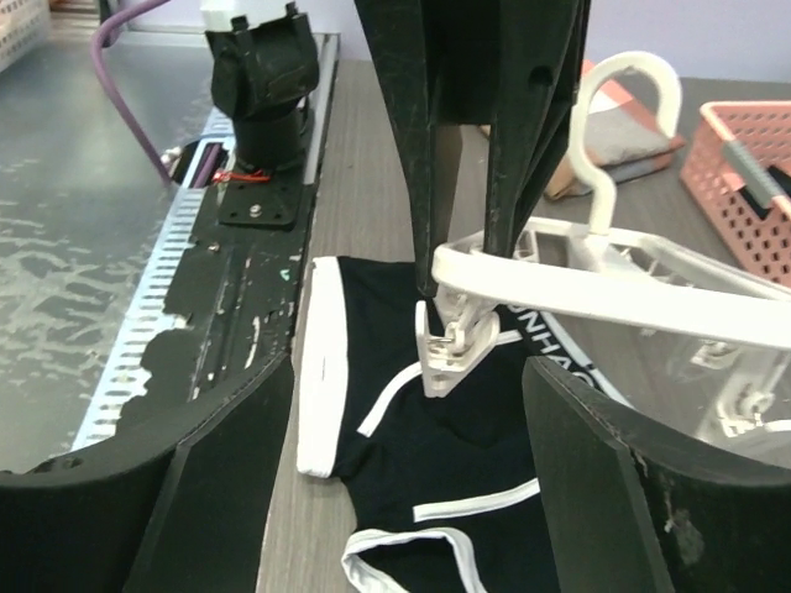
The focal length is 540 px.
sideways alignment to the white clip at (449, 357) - 16 millimeters right.
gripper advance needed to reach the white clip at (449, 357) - 32 millimeters.
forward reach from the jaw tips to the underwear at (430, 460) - 62 millimeters.
